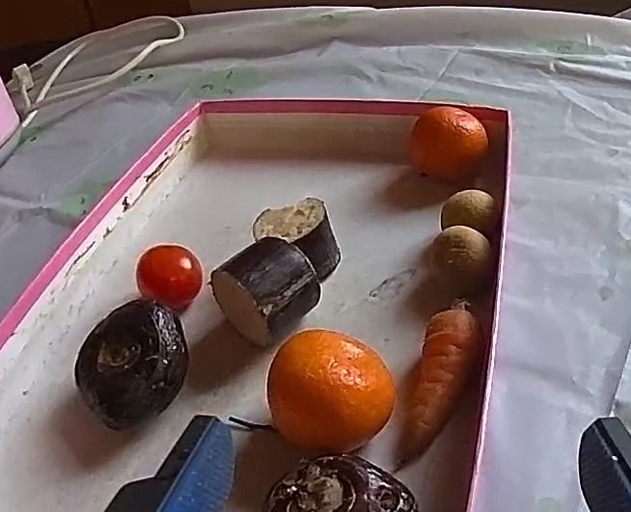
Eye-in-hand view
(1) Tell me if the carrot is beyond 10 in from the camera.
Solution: No
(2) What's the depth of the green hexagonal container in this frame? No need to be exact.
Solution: The camera can't see the green hexagonal container from here.
